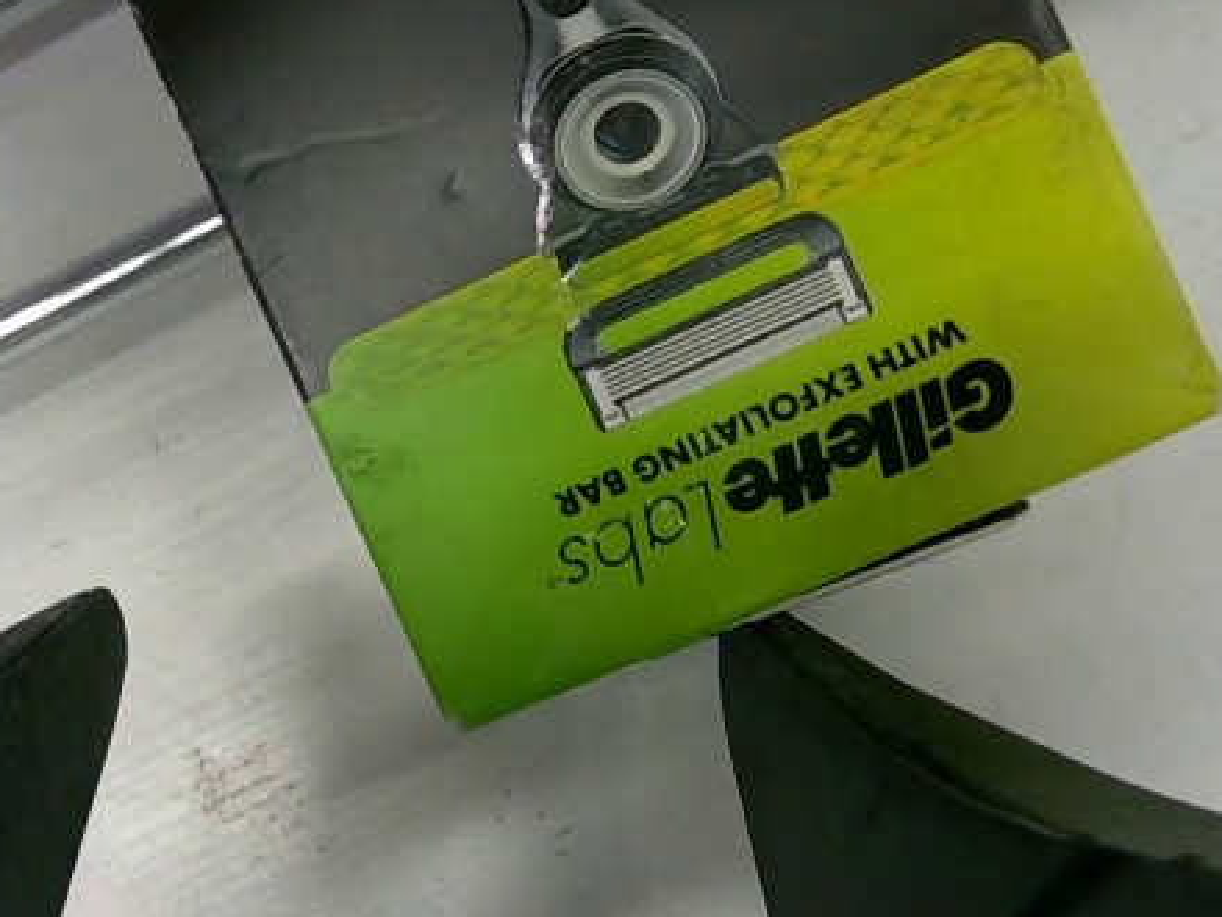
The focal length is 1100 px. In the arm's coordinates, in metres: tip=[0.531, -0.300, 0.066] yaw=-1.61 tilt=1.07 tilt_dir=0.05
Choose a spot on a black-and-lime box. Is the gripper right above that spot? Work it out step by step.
Black-and-lime box: at (667, 173)
Where the gripper would land: (424, 616)
Gap right in the picture ≈ 0.034 m
Gap up in the picture ≈ 0.048 m
Picture right, in the arm's axes = (cos(yaw), sin(yaw)) = (cos(-1.61), sin(-1.61)) = (-0.039, -0.999)
Picture up, in the arm's axes = (-sin(yaw), cos(yaw)) = (0.999, -0.039)
Move = gap right × picture right + gap up × picture up = 0.034 × (-0.039, -0.999) + 0.048 × (0.999, -0.039) = (0.047, -0.036) m
Goal = tip + move = (0.531, -0.300) + (0.047, -0.036) = (0.578, -0.336) m
Length of the move = √(0.047² + (-0.036)²) = 0.059 m
Lined up (within 0.02 m)? 0.059 ≥ 0.02, so no
